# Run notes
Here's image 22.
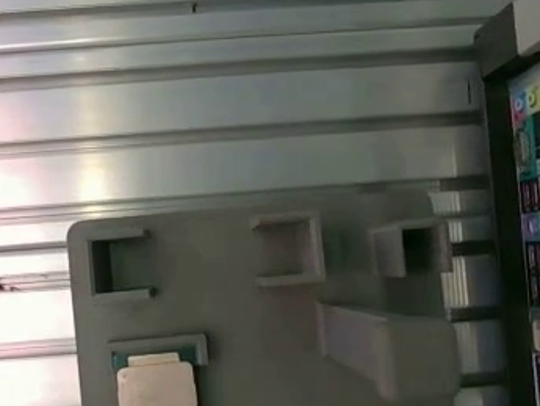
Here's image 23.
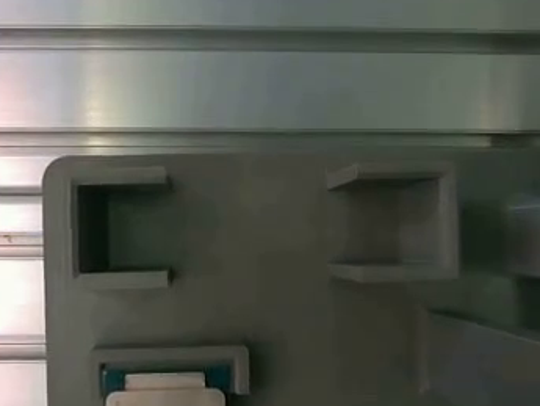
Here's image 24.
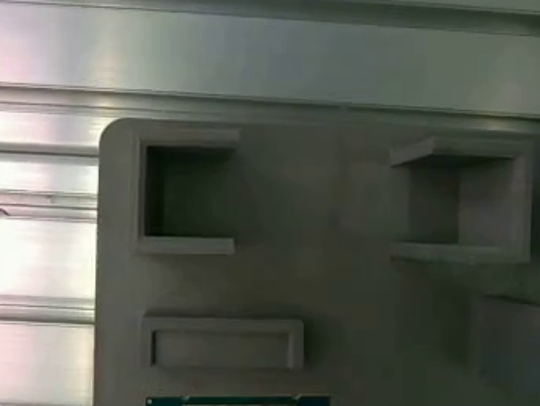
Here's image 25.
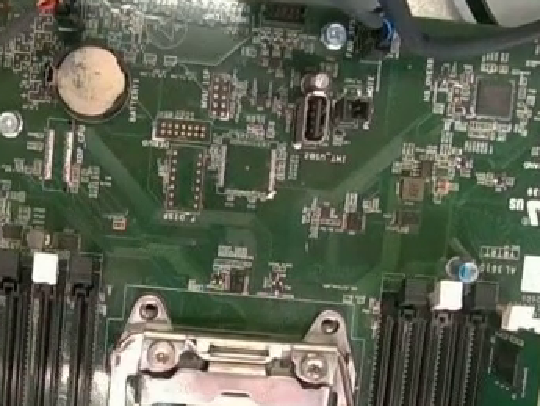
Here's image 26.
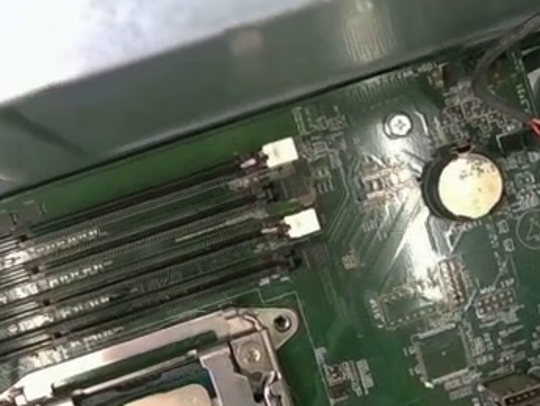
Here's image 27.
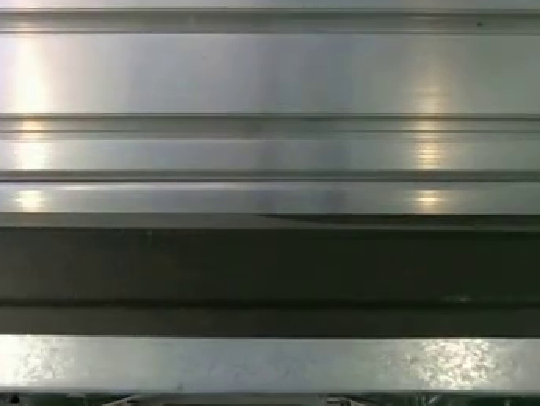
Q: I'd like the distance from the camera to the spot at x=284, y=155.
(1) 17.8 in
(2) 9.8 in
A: 2
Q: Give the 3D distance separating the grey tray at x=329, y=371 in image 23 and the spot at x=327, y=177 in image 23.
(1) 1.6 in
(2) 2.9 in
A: 2
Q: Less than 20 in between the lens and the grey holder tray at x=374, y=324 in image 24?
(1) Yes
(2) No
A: 1
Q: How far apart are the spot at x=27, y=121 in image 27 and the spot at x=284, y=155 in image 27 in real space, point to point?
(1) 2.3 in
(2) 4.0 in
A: 2
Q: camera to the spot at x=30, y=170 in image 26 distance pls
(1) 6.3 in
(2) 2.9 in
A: 1
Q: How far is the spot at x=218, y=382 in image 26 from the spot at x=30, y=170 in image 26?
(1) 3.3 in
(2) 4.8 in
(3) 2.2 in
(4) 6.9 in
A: 1
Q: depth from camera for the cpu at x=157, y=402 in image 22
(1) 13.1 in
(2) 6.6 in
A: 1
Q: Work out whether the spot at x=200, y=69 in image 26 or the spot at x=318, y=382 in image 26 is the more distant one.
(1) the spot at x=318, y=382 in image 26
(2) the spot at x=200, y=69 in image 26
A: 1
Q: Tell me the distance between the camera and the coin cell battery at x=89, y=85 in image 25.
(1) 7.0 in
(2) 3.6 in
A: 1
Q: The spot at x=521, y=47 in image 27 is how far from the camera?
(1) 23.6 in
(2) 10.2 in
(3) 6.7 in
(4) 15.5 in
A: 2
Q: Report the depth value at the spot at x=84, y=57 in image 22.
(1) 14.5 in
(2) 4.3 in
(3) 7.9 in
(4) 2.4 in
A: 1
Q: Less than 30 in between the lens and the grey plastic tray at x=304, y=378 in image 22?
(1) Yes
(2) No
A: 1
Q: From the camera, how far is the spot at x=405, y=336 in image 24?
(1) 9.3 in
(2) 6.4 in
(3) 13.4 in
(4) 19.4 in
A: 1
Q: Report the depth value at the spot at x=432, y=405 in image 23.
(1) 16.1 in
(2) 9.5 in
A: 2
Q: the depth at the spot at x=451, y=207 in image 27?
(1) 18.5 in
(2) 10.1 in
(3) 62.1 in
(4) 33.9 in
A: 2
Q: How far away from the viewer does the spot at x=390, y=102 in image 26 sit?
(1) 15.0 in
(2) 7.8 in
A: 2
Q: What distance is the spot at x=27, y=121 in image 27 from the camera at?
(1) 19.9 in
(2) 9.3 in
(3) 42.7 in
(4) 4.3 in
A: 2
